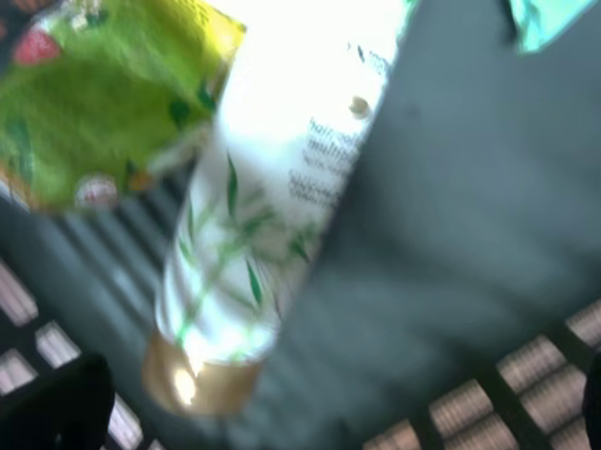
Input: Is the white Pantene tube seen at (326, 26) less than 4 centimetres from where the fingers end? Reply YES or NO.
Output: NO
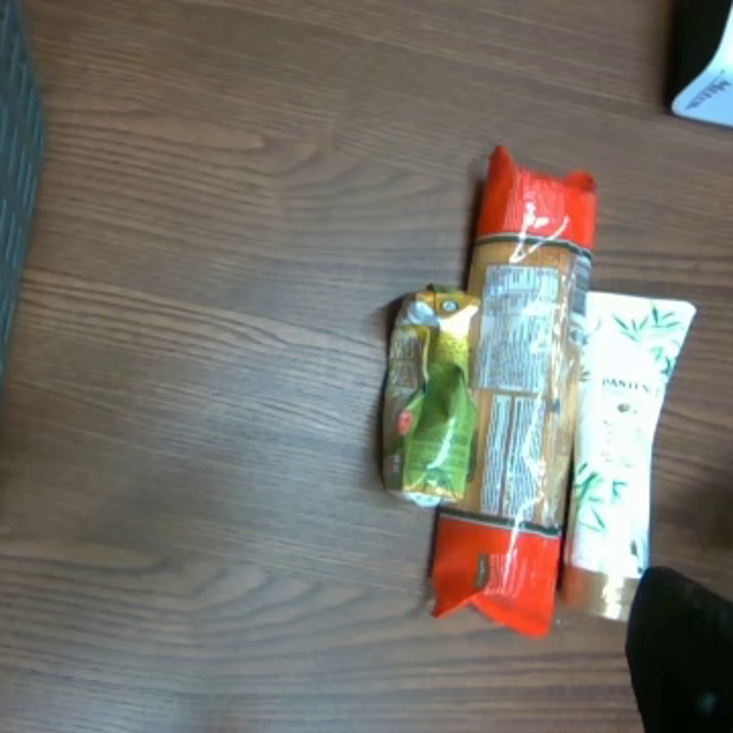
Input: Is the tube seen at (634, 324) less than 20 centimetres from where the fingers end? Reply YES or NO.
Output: NO
